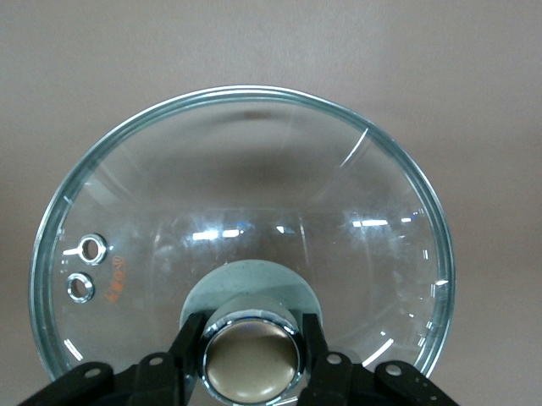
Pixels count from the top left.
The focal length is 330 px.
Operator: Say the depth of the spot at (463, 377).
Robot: 316 millimetres
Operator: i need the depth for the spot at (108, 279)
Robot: 190 millimetres
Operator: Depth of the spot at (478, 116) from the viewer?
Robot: 247 millimetres
